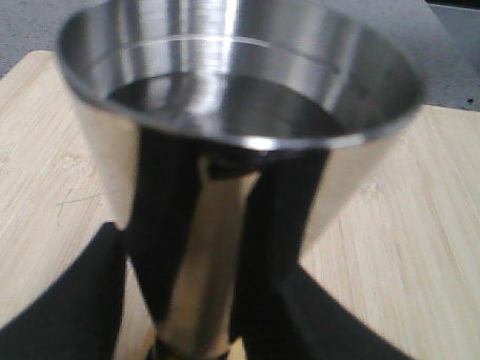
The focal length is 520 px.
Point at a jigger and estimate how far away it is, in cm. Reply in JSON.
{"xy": [238, 108], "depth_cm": 9.8}
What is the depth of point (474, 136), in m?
0.276
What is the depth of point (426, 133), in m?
0.275
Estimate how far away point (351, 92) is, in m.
0.087
